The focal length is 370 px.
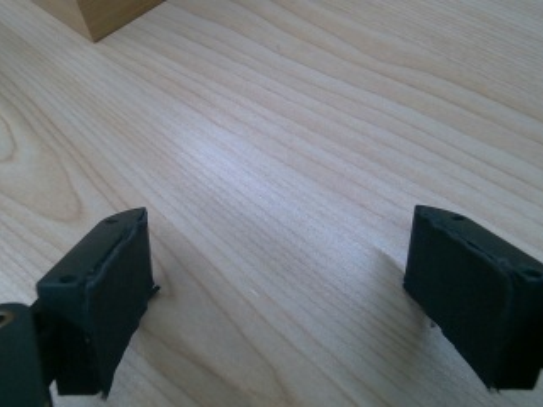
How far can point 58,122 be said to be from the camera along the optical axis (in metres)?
0.128

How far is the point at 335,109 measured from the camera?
0.137m

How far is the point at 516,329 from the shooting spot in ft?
0.204

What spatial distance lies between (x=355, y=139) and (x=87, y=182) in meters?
0.091

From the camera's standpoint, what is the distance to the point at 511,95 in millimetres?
145

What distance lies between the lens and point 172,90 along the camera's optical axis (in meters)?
0.138

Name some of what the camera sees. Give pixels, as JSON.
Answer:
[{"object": "box", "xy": [100, 16]}]

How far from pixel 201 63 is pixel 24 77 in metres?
0.070

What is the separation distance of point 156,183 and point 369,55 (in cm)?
10.1

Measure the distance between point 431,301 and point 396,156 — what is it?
60 mm

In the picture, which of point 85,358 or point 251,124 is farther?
point 251,124

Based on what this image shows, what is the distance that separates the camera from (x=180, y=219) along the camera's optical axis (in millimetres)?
112

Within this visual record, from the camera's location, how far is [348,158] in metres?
0.126

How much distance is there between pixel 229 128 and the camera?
5.14 inches

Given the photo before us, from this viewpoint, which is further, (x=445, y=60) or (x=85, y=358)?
(x=445, y=60)

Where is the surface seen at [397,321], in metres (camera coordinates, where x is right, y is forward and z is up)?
(0.033, 0.100, -0.031)

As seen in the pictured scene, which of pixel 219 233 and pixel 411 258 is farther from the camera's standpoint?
pixel 219 233

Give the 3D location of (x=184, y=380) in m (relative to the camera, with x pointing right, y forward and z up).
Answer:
(-0.022, 0.090, -0.044)
